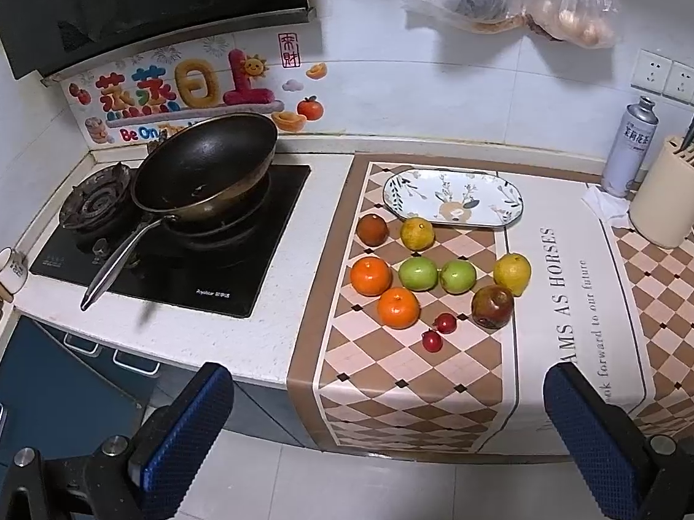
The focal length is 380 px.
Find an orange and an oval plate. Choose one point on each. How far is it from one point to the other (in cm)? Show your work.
Orange: at (397, 307), depth ≈ 55.4 cm
Oval plate: at (438, 196), depth ≈ 76.2 cm
Offset in the image plane ≈ 21.6 cm
Depth offset = 76.2 - 55.4 = 20.8 cm
Distance = √(offset in the image plane² + depth offset²) = √(21.6² + 20.8²) = 30.0 cm
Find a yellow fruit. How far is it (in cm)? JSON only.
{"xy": [513, 271], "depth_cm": 58.4}
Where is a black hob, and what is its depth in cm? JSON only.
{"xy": [223, 279], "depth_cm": 63.3}
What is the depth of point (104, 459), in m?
0.06
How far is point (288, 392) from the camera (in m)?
0.53
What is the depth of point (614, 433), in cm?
7.3
